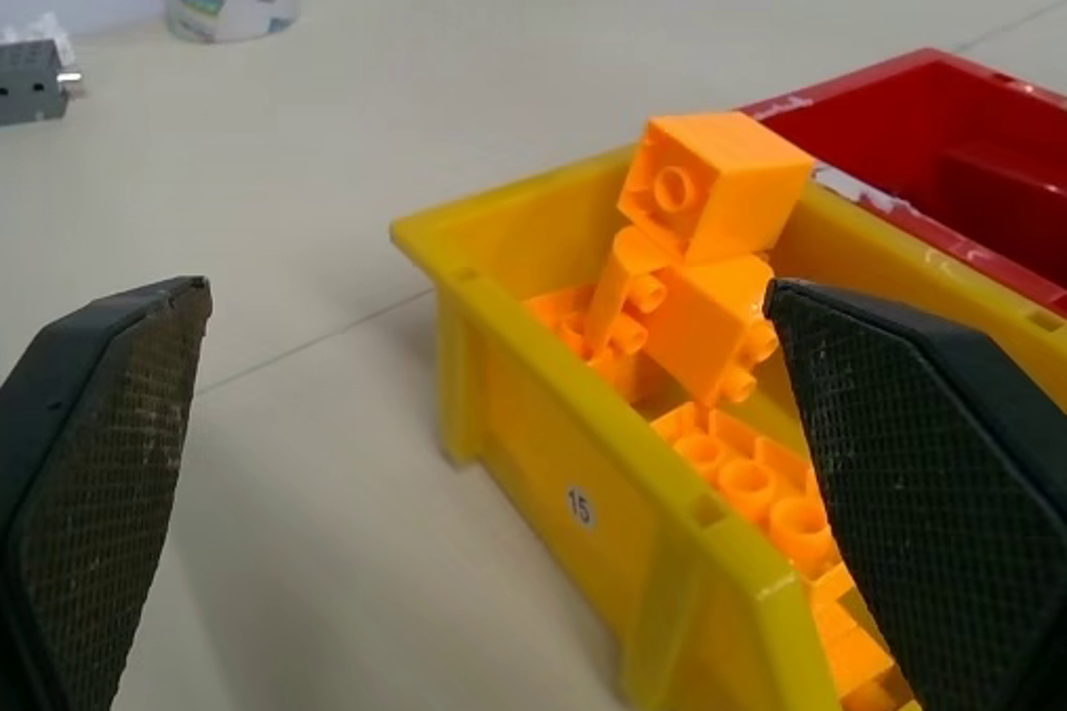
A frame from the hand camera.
[INFO] the block @ (714, 186) width, estimated: 4.8 cm
[INFO] the yellow bin @ (703, 606) → the block @ (714, 186) length: 10.6 cm
